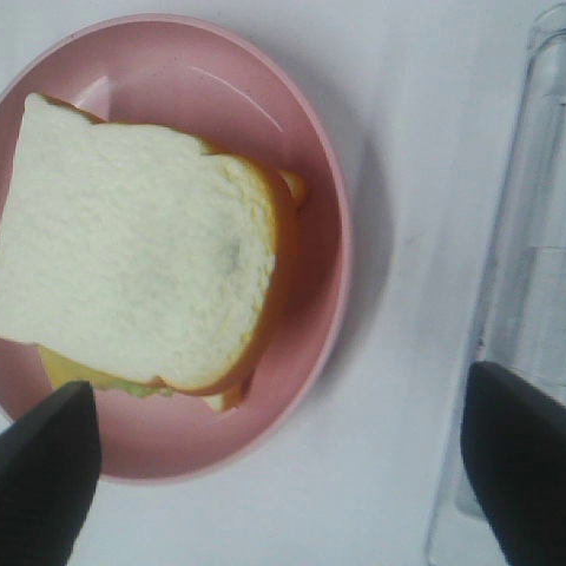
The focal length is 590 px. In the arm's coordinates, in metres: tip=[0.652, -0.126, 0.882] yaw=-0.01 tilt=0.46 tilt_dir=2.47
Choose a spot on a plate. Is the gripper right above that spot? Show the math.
Plate: at (176, 71)
Where the gripper would land: (383, 306)
Gap right in the image: about -0.098 m
Gap up in the image: about 0.105 m
Image right, in the arm's axes = (cos(yaw), sin(yaw)) = (cos(-0.01), sin(-0.01)) = (1.000, -0.010)
Image up, in the arm's axes = (-sin(yaw), cos(yaw)) = (0.010, 1.000)
Move = gap right * image right + gap up * image up = -0.098 * (1.000, -0.010) + 0.105 * (0.010, 1.000) = (-0.097, 0.106) m
Target = tip + move = (0.652, -0.126) + (-0.097, 0.106) = (0.555, -0.020) m
Length of the move = sqrt((-0.097)^2 + 0.106^2) = 0.144 m
Lined up (within 0.02 m)? 0.144 >= 0.02, so no
